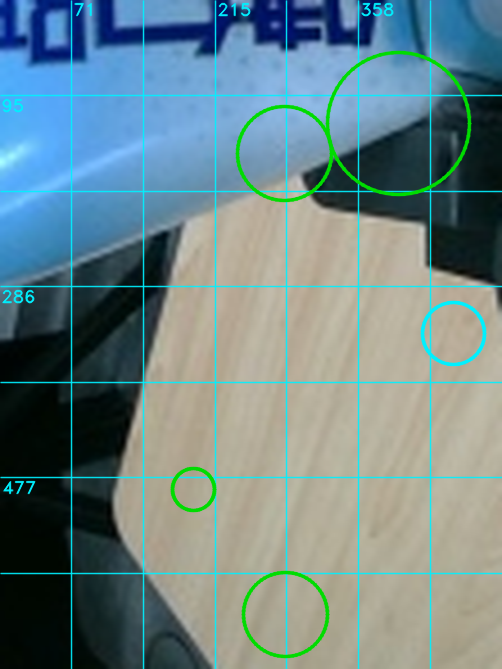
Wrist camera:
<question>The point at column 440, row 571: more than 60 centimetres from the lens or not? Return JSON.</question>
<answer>{"value": false}</answer>
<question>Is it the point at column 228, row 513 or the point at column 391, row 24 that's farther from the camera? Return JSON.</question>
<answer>{"value": "point at column 228, row 513"}</answer>
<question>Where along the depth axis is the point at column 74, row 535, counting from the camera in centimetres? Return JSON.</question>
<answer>{"value_cm": 184.8}</answer>
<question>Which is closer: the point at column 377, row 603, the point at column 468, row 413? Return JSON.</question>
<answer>{"value": "point at column 468, row 413"}</answer>
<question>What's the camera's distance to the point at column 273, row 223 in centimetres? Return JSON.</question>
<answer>{"value_cm": 49.2}</answer>
